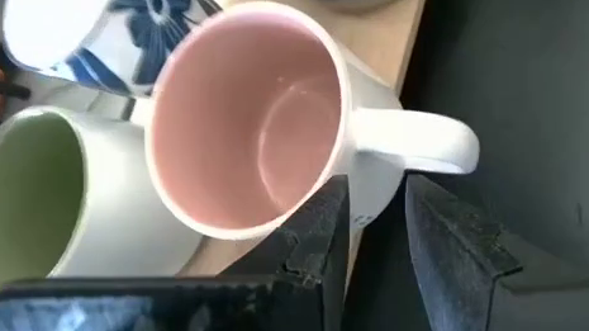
If every pixel's x is replaced by the image width minus x, which side of the white mug at (67, 217) does the pink-inside mug at (279, 117) land on, right or left?
=> left
If the patterned mug at (104, 6) started tipping sideways toward the pink-inside mug at (279, 117), which side of the patterned mug at (104, 6), left or right as the camera sees it, would need a brace?
=> right
If someone wants the gripper to touch the white mug at (67, 217), which way, right or left, should they move it in the camera's view?
=> left
